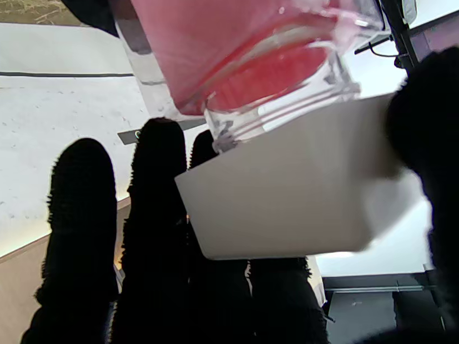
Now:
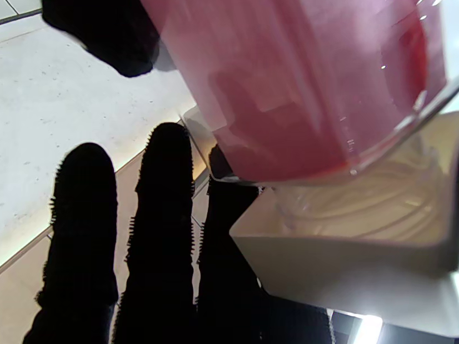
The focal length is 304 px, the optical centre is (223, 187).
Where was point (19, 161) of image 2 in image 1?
out of view
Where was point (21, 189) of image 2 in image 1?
out of view
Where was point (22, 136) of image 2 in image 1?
out of view
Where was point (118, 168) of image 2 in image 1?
hidden
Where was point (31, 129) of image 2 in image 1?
out of view
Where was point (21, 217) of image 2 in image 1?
out of view
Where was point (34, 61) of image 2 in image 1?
out of view
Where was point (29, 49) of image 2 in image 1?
out of view
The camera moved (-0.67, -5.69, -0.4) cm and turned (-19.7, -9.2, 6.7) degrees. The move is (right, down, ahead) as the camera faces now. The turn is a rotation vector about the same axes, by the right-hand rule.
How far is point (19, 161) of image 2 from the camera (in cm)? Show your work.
Same point in image 1: out of view, so can't triangulate
Estimated depth ≈ 50.1 cm
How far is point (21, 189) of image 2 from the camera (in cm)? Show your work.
Same point in image 1: out of view, so can't triangulate
Estimated depth ≈ 49.4 cm
